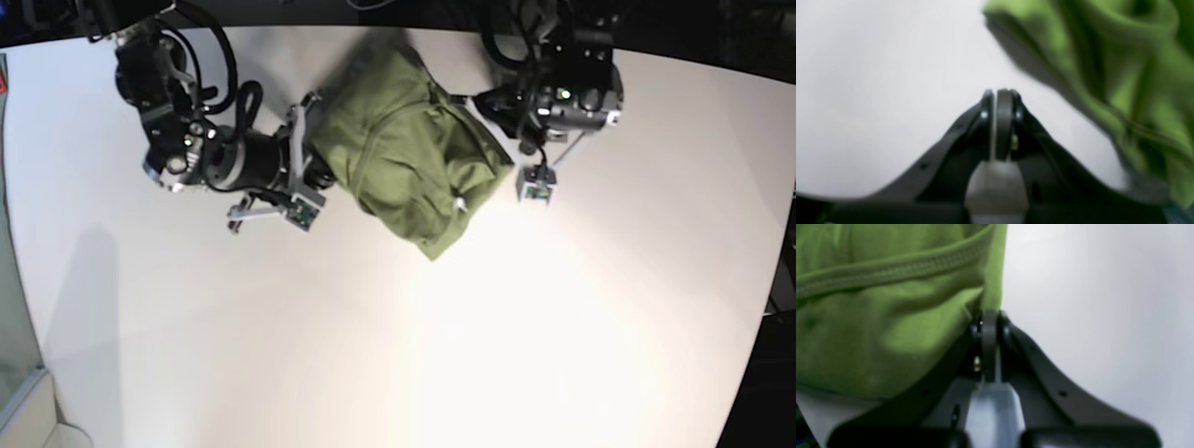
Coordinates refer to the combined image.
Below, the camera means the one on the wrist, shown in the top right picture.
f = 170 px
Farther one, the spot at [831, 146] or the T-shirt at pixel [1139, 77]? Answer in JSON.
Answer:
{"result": "spot at [831, 146]"}
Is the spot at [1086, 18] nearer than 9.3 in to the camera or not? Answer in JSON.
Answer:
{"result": true}
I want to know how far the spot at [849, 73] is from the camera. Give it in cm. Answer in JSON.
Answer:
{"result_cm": 12}
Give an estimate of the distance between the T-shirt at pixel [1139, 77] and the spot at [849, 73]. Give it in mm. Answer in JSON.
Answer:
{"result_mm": 197}
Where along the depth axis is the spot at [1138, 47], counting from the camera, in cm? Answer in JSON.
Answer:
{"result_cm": 10}
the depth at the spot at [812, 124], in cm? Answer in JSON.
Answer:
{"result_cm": 13}
